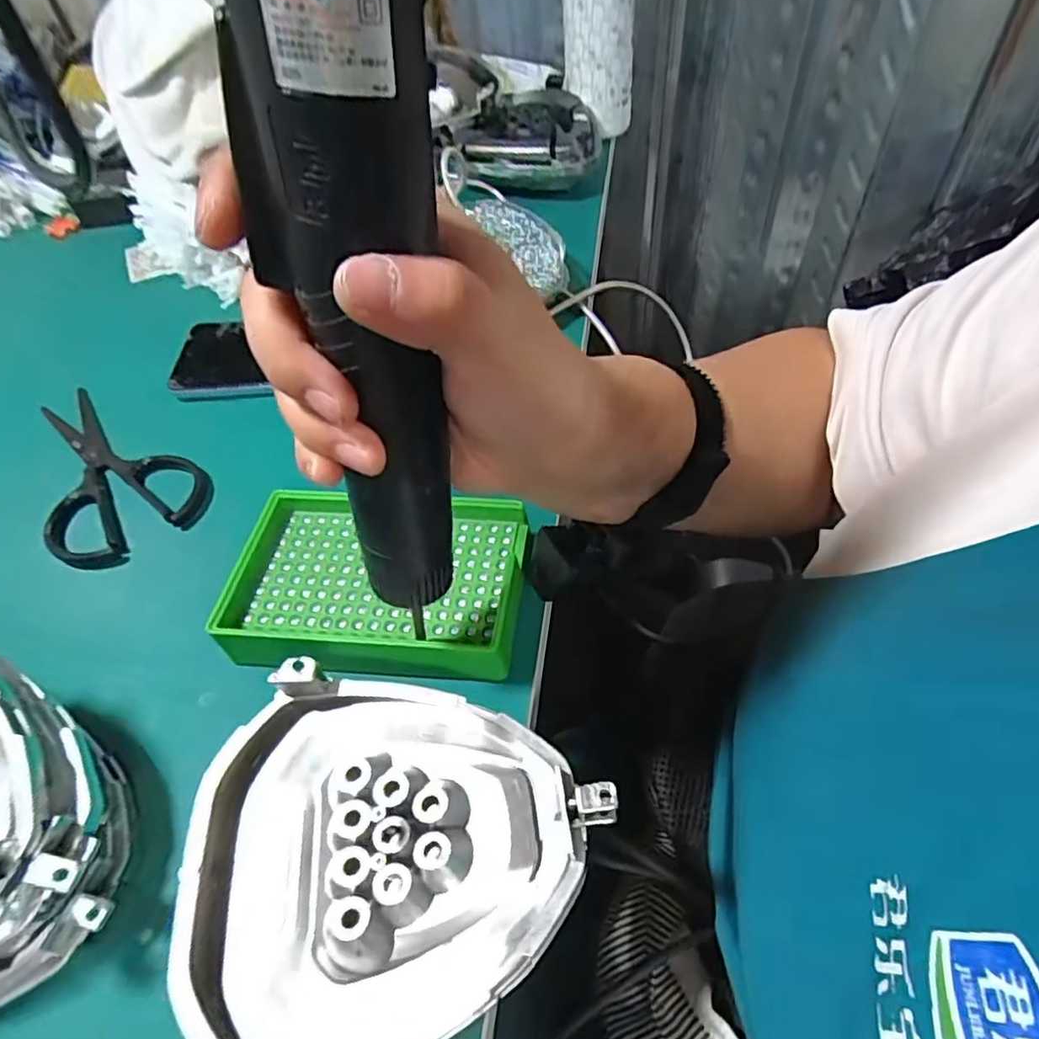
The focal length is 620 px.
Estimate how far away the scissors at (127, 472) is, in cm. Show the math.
Edge pixels: (84, 388), (84, 570)
Actual size across the line of sight ~ 11.0 cm
Apparent size = 570 - 388 = 182 px
Distance = focal length * actual size / apparent size = 620 * 11.0 / 182 = 37.5 cm
